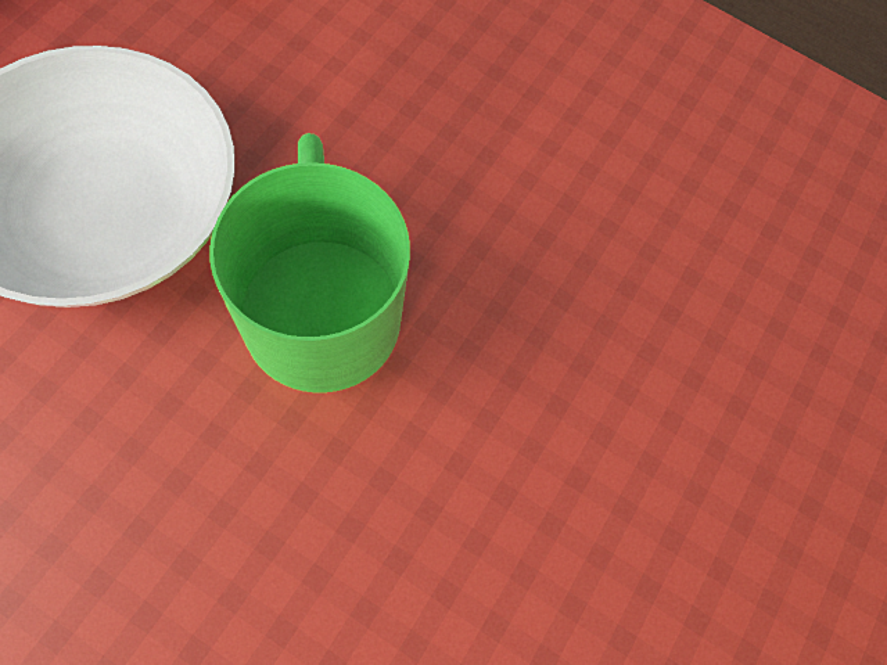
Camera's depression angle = 69 deg
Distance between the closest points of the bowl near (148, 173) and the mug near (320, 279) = 1.5 cm
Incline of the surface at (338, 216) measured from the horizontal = 89 deg
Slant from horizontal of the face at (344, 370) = 89 deg
